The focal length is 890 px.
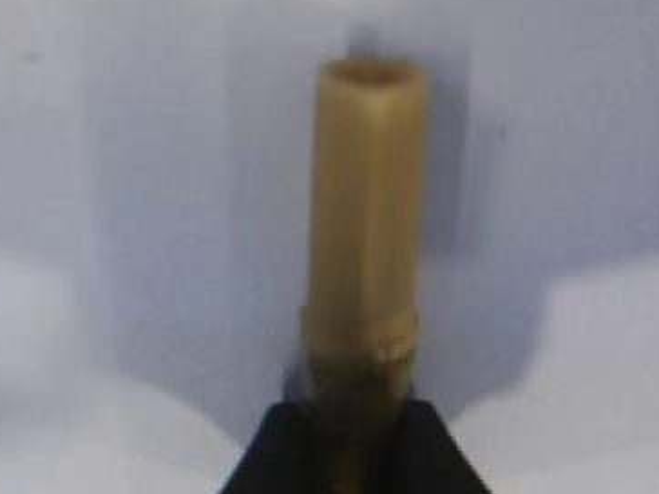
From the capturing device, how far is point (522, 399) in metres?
0.117

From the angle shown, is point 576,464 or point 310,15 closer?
point 310,15

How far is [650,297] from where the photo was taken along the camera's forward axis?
4.25 inches

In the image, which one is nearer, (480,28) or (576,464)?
(480,28)

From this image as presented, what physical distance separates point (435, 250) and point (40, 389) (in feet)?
0.190

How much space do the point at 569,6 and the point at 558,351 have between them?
0.044 m

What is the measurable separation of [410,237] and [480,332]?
22 millimetres

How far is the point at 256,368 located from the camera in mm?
118

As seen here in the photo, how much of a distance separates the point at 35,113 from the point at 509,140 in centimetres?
5.4

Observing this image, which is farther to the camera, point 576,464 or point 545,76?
point 576,464

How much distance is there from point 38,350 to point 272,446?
3.8 centimetres

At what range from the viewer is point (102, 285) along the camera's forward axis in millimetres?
114

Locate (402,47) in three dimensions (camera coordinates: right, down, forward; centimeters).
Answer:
(0.8, -2.2, 9.6)

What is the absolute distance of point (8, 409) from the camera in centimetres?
12.5

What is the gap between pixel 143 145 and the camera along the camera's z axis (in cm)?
10.4

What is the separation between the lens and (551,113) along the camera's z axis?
9.8 centimetres

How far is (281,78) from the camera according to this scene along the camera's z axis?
0.099 meters

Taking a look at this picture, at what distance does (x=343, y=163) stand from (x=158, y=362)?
0.044 meters

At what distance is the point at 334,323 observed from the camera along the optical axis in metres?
0.101

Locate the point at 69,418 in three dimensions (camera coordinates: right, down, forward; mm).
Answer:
(-36, 24, 125)

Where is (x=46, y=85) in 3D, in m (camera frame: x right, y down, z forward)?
(-0.032, -0.018, 0.102)
